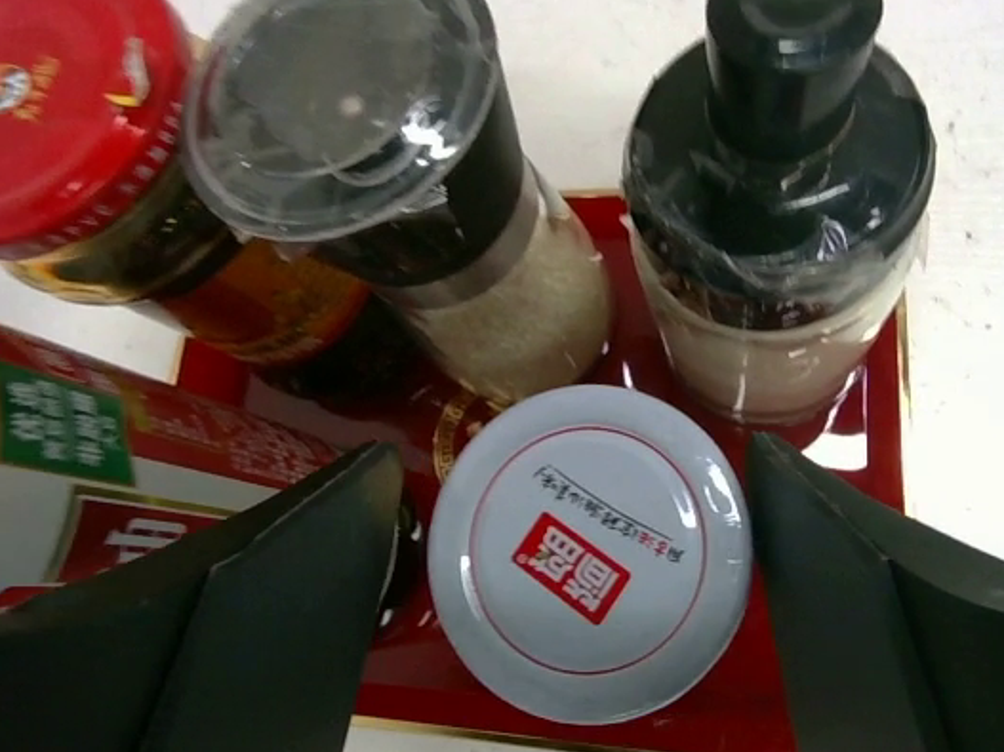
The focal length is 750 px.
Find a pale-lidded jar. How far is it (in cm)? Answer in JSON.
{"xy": [589, 551], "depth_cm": 13.8}
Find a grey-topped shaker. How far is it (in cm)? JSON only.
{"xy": [345, 94], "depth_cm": 13.3}
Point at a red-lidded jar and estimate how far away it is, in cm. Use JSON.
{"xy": [69, 103], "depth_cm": 13.8}
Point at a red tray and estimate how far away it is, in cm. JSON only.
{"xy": [749, 703], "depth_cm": 21.1}
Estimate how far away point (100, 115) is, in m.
0.136
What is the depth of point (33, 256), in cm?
14.1
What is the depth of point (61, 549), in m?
0.115
